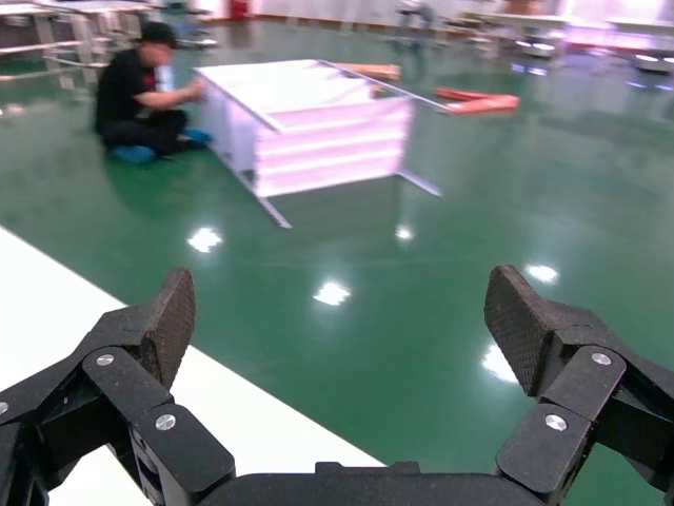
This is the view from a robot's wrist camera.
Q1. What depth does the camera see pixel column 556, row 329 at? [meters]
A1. 0.11 meters

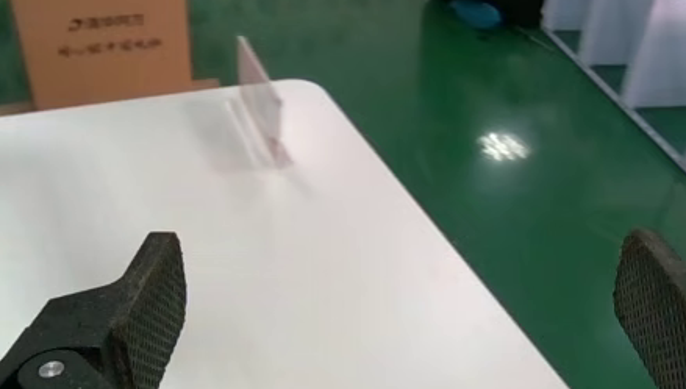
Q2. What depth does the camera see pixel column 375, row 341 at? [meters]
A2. 0.65 meters

